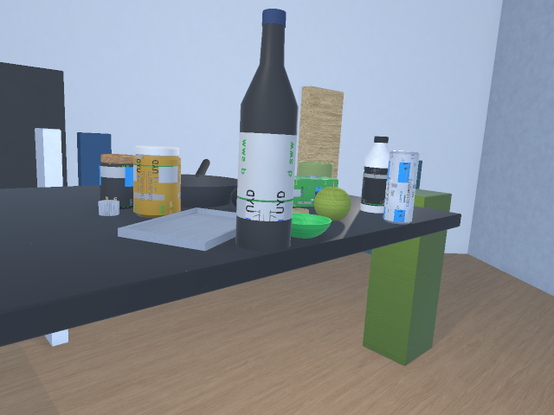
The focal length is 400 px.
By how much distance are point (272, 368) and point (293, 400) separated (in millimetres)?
233

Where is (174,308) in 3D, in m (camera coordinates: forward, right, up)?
(2.362, -0.602, -0.591)

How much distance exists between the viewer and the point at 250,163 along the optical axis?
19.96 inches

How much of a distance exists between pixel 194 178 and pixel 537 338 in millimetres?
2211

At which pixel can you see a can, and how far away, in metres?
(401, 187), 0.733 metres

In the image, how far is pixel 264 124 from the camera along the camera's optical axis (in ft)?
1.620

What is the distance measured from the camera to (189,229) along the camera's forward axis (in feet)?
1.982

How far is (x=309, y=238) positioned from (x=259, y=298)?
2046 millimetres

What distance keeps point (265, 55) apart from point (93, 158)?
2457mm

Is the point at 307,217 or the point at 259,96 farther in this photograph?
the point at 307,217

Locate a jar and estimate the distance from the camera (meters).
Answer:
(157,181), 0.669 meters

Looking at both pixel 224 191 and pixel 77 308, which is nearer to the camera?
pixel 77 308

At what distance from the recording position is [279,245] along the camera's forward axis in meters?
0.527

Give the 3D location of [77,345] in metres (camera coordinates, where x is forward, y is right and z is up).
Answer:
(1.902, -0.942, -0.652)

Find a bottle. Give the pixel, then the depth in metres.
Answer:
[267, 147], 0.498 metres

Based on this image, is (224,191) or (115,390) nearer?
(224,191)

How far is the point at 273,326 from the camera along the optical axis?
220.2 centimetres

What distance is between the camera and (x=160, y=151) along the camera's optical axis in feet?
2.182

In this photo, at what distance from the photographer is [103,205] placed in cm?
67.9

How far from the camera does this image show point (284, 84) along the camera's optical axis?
0.502 m
